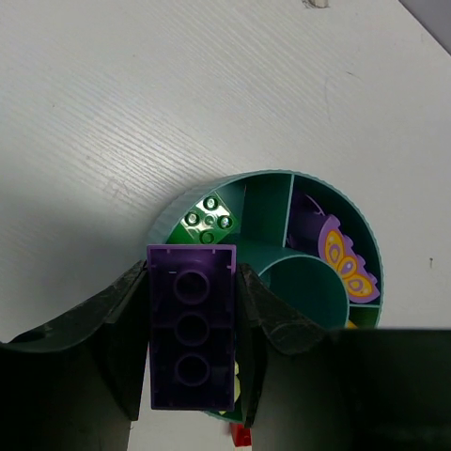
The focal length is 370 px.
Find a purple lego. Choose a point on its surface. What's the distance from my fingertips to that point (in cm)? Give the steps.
Where the fingertips would meet: at (193, 270), depth ~ 14.9 cm
Purple lego: at (192, 287), depth ~ 13.7 cm
Forward = object depth - fingertip depth = 13.7 - 14.9 = -1.2 cm
Right of the fingertips ~ 0.0 cm
Down from the fingertips ~ 0.5 cm
Straight-line distance = sqrt(forward**2 + right**2 + down**2) = sqrt((-1.2)**2 + 0.0**2 + 0.5**2) = 1.3 cm
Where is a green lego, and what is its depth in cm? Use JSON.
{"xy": [209, 221], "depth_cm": 24.2}
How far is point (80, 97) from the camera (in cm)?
26.2
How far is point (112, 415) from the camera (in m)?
0.08
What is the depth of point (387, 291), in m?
0.35
